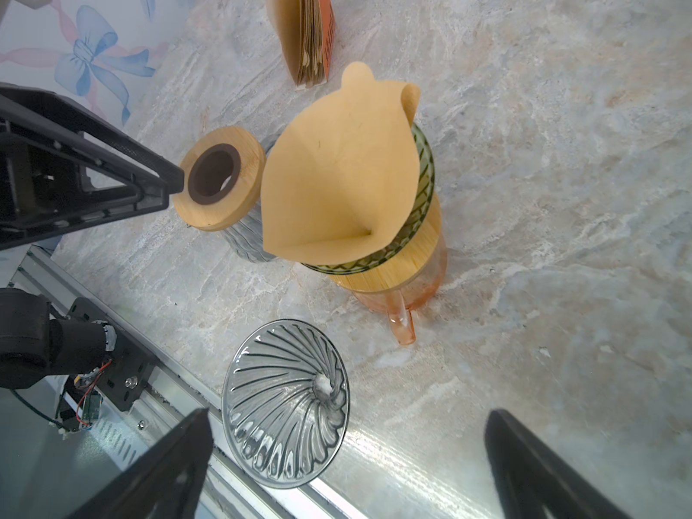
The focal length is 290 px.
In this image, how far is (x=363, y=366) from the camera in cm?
29.1

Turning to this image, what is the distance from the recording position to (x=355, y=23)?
422 millimetres

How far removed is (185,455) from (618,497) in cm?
29.0

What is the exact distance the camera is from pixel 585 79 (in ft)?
0.951

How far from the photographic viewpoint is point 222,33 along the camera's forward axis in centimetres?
52.8

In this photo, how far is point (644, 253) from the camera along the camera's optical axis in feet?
0.775

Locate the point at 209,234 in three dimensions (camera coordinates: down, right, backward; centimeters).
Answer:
(-3.2, -18.9, -40.7)

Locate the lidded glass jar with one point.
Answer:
(219, 180)

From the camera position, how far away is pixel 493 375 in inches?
9.80

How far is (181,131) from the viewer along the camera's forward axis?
49.2 cm

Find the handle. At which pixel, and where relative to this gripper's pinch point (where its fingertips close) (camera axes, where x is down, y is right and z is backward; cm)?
(401, 323), offset (0.7, 5.1, -18.0)

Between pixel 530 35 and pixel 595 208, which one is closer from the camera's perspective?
pixel 595 208

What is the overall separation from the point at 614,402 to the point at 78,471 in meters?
0.582

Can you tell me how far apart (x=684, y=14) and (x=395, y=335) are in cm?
39.9

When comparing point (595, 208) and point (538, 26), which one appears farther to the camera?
point (538, 26)

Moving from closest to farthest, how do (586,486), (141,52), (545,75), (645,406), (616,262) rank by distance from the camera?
(586,486), (645,406), (616,262), (545,75), (141,52)

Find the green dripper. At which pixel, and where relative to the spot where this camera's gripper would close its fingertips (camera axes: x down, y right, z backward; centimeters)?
(424,180), offset (-8.6, 3.7, -4.4)

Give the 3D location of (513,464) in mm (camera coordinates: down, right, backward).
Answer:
(52, 46, -78)

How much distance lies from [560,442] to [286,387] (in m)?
0.229

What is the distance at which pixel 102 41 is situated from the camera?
0.551 m
